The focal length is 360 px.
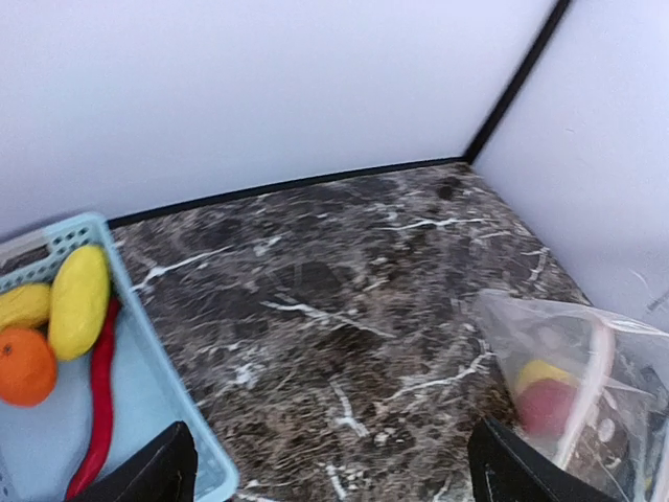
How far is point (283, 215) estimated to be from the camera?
513 mm

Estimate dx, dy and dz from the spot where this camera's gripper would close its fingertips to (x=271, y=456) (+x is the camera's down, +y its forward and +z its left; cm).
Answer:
(14.2, 21.1, 5.5)

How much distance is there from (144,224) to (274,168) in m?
0.222

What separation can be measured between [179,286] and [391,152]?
49.9cm

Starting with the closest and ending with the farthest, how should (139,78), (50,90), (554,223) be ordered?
(50,90)
(139,78)
(554,223)

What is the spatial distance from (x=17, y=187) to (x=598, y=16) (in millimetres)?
1076

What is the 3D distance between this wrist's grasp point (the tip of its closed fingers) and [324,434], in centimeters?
27.5

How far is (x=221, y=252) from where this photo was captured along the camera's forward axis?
0.438 metres

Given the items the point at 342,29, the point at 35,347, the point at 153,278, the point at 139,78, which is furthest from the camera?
the point at 342,29

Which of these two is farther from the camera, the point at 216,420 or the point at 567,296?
the point at 567,296

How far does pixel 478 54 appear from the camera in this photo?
598 mm

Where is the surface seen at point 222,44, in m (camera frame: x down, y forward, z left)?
(-0.235, 0.348, 0.117)

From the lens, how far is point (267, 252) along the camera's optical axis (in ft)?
1.514

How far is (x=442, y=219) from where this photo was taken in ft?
2.086

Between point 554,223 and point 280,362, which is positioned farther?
point 554,223

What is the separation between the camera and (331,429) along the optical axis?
339 mm

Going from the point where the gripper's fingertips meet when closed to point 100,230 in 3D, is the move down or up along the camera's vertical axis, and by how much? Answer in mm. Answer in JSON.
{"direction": "up", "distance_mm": 75}

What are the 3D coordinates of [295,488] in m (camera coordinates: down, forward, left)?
(0.224, 0.289, 0.029)

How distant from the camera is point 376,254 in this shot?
522mm

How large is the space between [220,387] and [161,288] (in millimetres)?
134

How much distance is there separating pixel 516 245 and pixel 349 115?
16.92 inches

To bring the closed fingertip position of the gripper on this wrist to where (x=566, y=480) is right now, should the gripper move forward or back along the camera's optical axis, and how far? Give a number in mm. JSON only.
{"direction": "back", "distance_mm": 40}

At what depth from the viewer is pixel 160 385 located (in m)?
0.301

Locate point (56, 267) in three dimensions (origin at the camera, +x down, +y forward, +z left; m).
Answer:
(0.016, 0.311, 0.289)

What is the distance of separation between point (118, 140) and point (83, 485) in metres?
0.364

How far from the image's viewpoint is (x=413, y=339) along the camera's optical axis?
444 millimetres

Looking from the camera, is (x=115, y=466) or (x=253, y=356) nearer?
(x=115, y=466)
